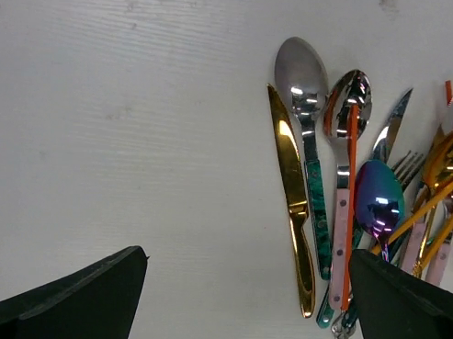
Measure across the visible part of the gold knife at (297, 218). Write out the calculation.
Physical size ≈ 19.9 cm
Edge pixels: (280, 98), (312, 312)
Apparent size = √((312 - 280)² + (312 - 98)²) = 216 px
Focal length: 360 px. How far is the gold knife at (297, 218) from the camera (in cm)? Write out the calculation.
Depth = focal length · physical size / apparent size = 360 · 19.9 / 216 = 33.2 cm
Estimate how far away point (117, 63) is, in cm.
26.7
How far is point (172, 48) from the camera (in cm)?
26.9
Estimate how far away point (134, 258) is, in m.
0.139
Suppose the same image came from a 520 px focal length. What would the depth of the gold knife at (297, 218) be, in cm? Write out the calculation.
Depth = focal length · physical size / apparent size = 520 · 19.9 / 216 = 47.9 cm
